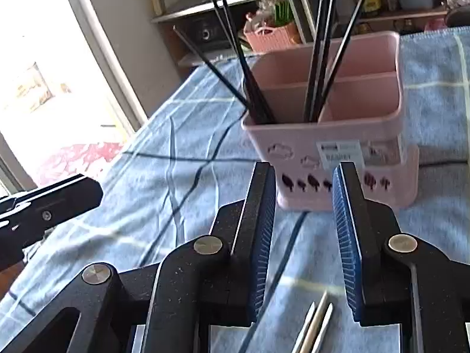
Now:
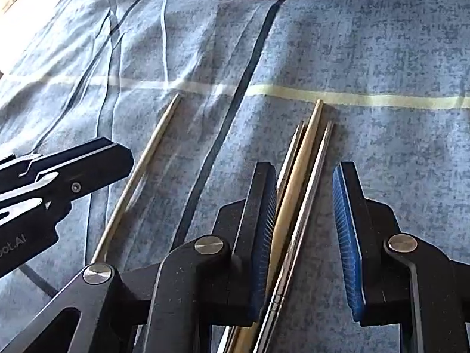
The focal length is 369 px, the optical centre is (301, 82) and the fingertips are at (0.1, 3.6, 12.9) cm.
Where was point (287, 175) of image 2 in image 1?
[303, 339]
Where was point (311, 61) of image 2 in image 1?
[322, 265]
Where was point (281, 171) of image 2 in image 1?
[301, 333]
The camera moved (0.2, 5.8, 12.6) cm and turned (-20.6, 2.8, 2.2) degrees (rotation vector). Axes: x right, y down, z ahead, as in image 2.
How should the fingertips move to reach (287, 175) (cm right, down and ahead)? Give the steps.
Match in image 1: (303, 339)
Lens distortion: too large to triangulate
Estimated depth ≈ 16.8 cm
Right of the camera = (x − centre x) × depth / focal length = (287 − 301) × 16.8 / 369 = -0.6 cm
Down from the camera = (y − centre y) × depth / focal length = (175 − 82) × 16.8 / 369 = 4.2 cm
From the fingertips = (right, down, depth) − fingertips = (-0.6, 4.2, 16.8) − (0.1, 3.6, 12.9) = (-0.7, 0.6, 3.9) cm
If I closed now, would that point be between the fingertips? no
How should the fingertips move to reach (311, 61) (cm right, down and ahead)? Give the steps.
Match in image 1: (322, 265)
Lens distortion: too large to triangulate
Estimated depth ≈ 21.0 cm
Right of the camera = (x − centre x) × depth / focal length = (311 − 301) × 21.0 / 369 = 0.6 cm
Down from the camera = (y − centre y) × depth / focal length = (61 − 82) × 21.0 / 369 = -1.2 cm
From the fingertips = (right, down, depth) − fingertips = (0.6, -1.2, 21.0) − (0.1, 3.6, 12.9) = (0.5, -4.8, 8.1) cm
If I closed now, would that point be between the fingertips? no
